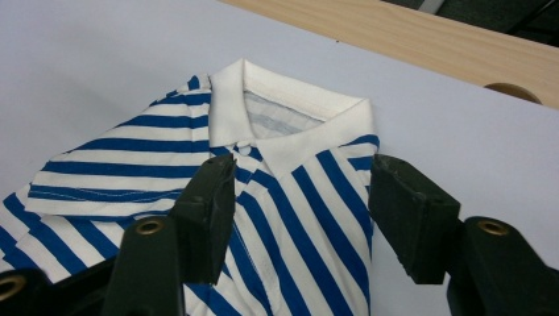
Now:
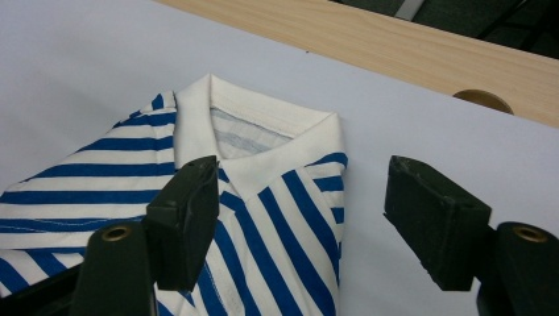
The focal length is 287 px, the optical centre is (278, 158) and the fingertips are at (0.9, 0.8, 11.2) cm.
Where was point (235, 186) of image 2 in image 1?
[268, 164]
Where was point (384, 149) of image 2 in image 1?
[414, 134]
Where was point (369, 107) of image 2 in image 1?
[400, 94]
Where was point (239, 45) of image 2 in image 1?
[270, 33]
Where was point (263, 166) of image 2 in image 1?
[296, 146]
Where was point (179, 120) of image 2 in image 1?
[214, 101]
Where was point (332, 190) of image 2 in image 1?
[366, 169]
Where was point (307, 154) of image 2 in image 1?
[340, 136]
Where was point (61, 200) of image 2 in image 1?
[101, 172]
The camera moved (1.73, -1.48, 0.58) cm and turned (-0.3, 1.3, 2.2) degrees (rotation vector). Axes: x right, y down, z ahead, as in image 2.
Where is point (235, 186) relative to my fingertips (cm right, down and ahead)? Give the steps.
Same point in image 1: (268, 164)
Lens distortion: small
With the camera's turn undone = (268, 164) rotated by (0.3, -1.3, -2.2) degrees = (262, 163)
Disparity in x = 262 - 235 = 27 px
Pixels from centre = 262 - 278 = -16 px
Depth = (focal length * move right - pixels from centre * move ahead) / disparity = (287 * 1.73 - (-16) * 0.58) / 27 = (496.51 - (-9.28)) / 27 = 505.79 / 27 = 18.7 cm
Right of the camera = (x - centre x) * depth / focal length = (235 - 278) * 18.7 / 287 = -2.8 cm
Down from the camera = (y - centre y) * depth / focal length = (186 - 158) * 18.7 / 287 = 1.8 cm
From the fingertips = (right, down, depth) - fingertips = (-2.8, 1.8, 18.7) - (0.9, 0.8, 11.2) = (-3.7, 1.0, 7.5) cm
If I closed now, would that point be between the fingertips? no
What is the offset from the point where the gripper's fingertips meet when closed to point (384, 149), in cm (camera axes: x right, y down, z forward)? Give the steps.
Same point in image 1: (414, 134)
Lens distortion: small
With the camera's turn undone = (414, 134) rotated by (0.3, -1.3, -2.2) degrees = (405, 128)
Disparity in x = 405 - 384 = 21 px
Pixels from centre = 405 - 278 = 127 px
Depth = (focal length * move right - pixels from centre * move ahead) / disparity = (287 * 1.73 - 127 * 0.58) / 21 = (496.51 - 73.66) / 21 = 422.85 / 21 = 20.1 cm
Right of the camera = (x - centre x) * depth / focal length = (384 - 278) * 20.1 / 287 = 7.4 cm
Down from the camera = (y - centre y) * depth / focal length = (149 - 158) * 20.1 / 287 = -0.6 cm
From the fingertips = (right, down, depth) - fingertips = (7.4, -0.6, 20.1) - (0.9, 0.8, 11.2) = (6.5, -1.4, 8.9) cm
If I closed now, would that point be between the fingertips? no
